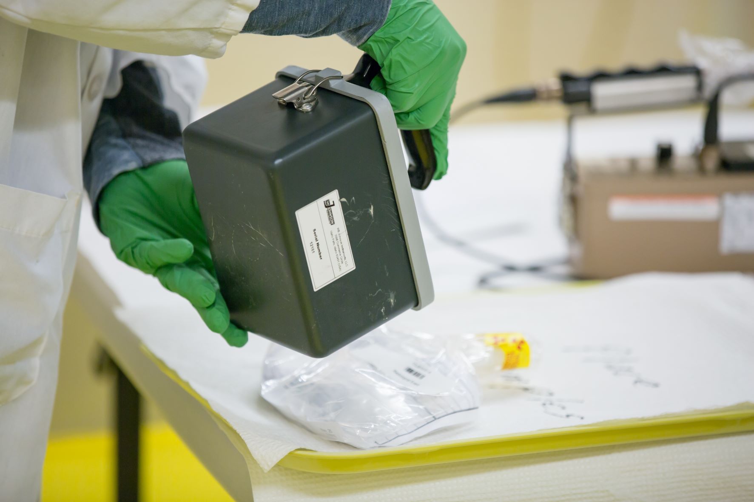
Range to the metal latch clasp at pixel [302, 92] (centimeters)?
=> 81.8 cm
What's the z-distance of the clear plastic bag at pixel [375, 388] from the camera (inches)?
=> 34.5 in
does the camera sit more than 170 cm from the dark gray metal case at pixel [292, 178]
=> no
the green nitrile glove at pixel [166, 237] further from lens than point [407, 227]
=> yes
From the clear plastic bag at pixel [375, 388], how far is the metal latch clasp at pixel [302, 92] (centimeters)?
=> 26.0 cm
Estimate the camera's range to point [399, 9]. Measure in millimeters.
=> 849 mm
